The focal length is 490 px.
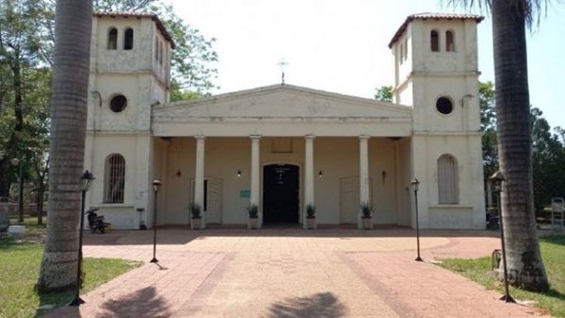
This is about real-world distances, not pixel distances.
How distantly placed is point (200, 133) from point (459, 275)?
14.0 m

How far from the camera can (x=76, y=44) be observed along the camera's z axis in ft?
27.0

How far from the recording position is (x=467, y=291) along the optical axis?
8.15 m

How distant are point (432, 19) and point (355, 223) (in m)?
9.90

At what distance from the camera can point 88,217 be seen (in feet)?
63.9

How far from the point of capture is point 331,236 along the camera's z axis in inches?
696

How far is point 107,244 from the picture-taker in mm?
15148

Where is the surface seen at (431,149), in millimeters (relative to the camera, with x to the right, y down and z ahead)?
(6449, -407, 21188)

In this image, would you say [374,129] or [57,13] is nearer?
[57,13]

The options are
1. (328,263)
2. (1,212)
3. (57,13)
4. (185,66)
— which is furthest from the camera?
(185,66)

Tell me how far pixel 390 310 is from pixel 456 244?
9469 mm

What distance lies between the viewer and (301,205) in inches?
923

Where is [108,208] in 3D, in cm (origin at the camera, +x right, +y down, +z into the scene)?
(-730, 206, 2059)

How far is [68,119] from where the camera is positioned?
809cm

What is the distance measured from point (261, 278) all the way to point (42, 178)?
88.2 feet

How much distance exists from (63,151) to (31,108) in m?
19.5

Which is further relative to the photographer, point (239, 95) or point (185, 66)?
point (185, 66)

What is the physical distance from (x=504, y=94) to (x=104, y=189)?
16954 millimetres

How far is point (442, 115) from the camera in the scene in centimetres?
2134

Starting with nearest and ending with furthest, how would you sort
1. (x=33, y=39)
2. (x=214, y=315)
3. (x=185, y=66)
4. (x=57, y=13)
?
(x=214, y=315)
(x=57, y=13)
(x=33, y=39)
(x=185, y=66)

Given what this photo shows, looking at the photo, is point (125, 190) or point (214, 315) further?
point (125, 190)

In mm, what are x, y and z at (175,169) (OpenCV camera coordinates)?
(-5132, 497, 23547)

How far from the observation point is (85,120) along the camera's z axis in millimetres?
8375
